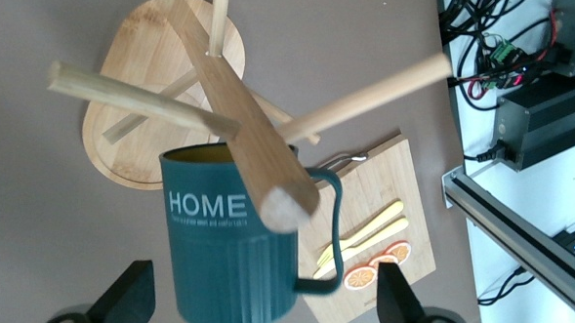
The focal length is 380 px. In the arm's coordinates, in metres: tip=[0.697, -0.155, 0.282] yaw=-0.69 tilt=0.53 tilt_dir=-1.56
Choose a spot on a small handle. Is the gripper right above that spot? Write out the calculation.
Small handle: at (307, 285)
Where the gripper would land: (244, 232)
Offset right in the picture ≈ 0.034 m
Offset up in the picture ≈ -0.051 m
Picture right, in the arm's axes = (cos(yaw), sin(yaw)) = (cos(-0.69), sin(-0.69)) = (0.771, -0.637)
Picture up, in the arm's axes = (-sin(yaw), cos(yaw)) = (0.637, 0.771)
Move = offset right · picture right + offset up · picture up = 0.034 · (0.771, -0.637) + (-0.051) · (0.637, 0.771) = (-0.006, -0.061) m
Goal = tip + move = (0.697, -0.155) + (-0.006, -0.061) = (0.691, -0.216) m
Length of the move = √((-0.006)² + (-0.061)²) = 0.061 m
Lined up (within 0.02 m)? 0.061 ≥ 0.02, so no
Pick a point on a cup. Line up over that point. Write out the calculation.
Cup: at (237, 282)
Where the gripper would land: (244, 232)
Offset right in the picture ≈ -0.008 m
Offset up in the picture ≈ -0.027 m
Picture right, in the arm's axes = (cos(yaw), sin(yaw)) = (cos(-0.69), sin(-0.69)) = (0.771, -0.637)
Picture up, in the arm's axes = (-sin(yaw), cos(yaw)) = (0.637, 0.771)
Move = offset right · picture right + offset up · picture up = -0.008 · (0.771, -0.637) + (-0.027) · (0.637, 0.771) = (-0.023, -0.016) m
Goal = tip + move = (0.697, -0.155) + (-0.023, -0.016) = (0.674, -0.171) m
Length of the move = √((-0.023)² + (-0.016)²) = 0.028 m
Lined up before the move (within 0.02 m)? 0.028 ≥ 0.02, so no
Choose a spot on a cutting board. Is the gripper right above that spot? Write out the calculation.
Cutting board: at (378, 181)
Where the gripper would land: (244, 232)
Offset right in the picture ≈ 0.249 m
Offset up in the picture ≈ -0.176 m (as if seen from straight overhead; perspective puts the point's pixel above the landing spot)
Picture right, in the arm's axes = (cos(yaw), sin(yaw)) = (cos(-0.69), sin(-0.69)) = (0.771, -0.637)
Picture up, in the arm's axes = (-sin(yaw), cos(yaw)) = (0.637, 0.771)
Move = offset right · picture right + offset up · picture up = 0.249 · (0.771, -0.637) + (-0.176) · (0.637, 0.771) = (0.080, -0.294) m
Goal = tip + move = (0.697, -0.155) + (0.080, -0.294) = (0.777, -0.449) m
Length of the move = √(0.080² + (-0.294)²) = 0.305 m
Lined up (within 0.02 m)? 0.305 ≥ 0.02, so no
